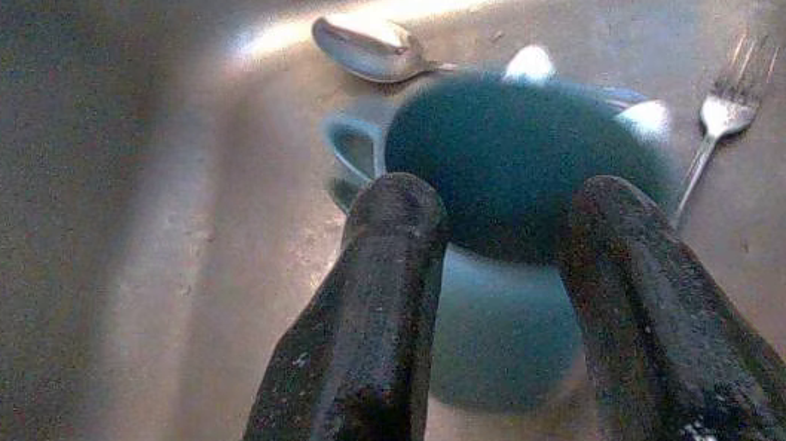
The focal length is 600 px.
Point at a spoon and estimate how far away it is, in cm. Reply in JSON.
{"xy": [379, 51], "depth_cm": 33.2}
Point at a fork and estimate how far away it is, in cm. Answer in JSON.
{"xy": [731, 103], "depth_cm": 27.2}
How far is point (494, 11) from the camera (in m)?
0.33
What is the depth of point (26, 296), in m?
0.21
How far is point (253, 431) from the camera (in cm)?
5.9
